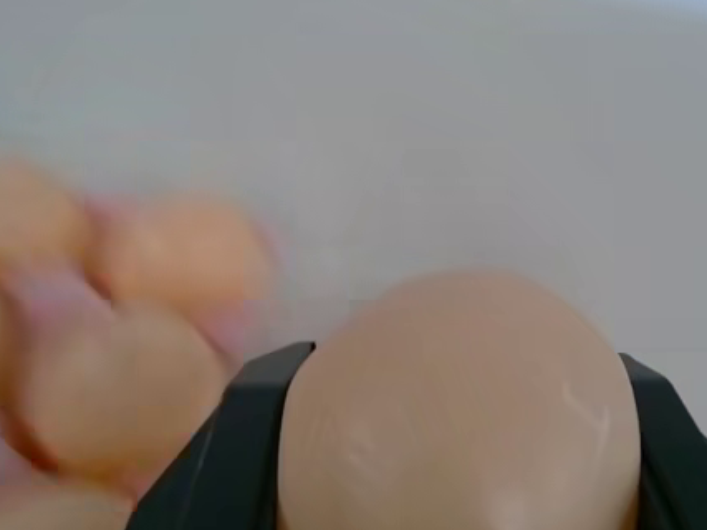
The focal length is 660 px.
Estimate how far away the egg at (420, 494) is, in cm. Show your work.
Physical size ≈ 3.5 cm
Opposite edges: (280, 494), (634, 494)
Apparent size = 634 - 280 = 354 px
Distance from the camera = focal length * physical size / apparent size = 660 * 3.5 / 354 = 6.5 cm
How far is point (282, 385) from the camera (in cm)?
7.4
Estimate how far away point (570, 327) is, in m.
0.07
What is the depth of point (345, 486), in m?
0.06
